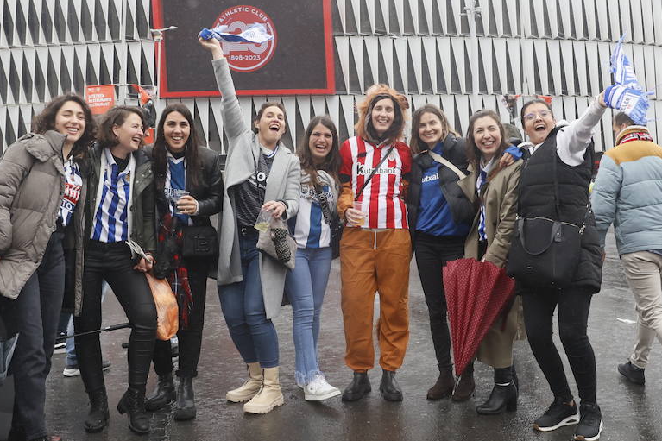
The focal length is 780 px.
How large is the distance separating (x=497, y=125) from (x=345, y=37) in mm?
43117

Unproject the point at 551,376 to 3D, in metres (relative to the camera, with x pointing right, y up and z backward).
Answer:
(1.28, -0.90, -4.58)

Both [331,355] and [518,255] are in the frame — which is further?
[331,355]

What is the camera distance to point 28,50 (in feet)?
161

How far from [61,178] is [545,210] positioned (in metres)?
2.69

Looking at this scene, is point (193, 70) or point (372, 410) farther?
point (193, 70)

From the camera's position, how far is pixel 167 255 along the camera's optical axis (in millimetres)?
4844

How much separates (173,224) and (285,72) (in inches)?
1584

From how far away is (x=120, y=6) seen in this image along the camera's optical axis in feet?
156

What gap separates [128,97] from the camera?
4739cm

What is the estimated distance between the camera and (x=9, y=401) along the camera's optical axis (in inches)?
163

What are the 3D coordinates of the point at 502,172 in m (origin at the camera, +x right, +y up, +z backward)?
(1.09, 0.31, -4.90)

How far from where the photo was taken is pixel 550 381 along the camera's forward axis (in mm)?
4617

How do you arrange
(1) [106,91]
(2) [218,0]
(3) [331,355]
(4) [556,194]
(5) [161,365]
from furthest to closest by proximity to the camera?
1. (2) [218,0]
2. (1) [106,91]
3. (3) [331,355]
4. (5) [161,365]
5. (4) [556,194]

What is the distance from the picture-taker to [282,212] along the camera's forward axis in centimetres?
500

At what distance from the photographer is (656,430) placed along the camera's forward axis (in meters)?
4.53

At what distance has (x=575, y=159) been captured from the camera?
442 centimetres

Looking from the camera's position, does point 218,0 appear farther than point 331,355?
Yes

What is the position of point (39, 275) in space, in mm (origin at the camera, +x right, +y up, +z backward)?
(-1585, -293, -4386)

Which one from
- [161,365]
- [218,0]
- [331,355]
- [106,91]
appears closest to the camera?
[161,365]

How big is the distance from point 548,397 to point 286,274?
1.93 meters

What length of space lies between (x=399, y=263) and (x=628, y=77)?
188 centimetres

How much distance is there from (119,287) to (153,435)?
86 centimetres
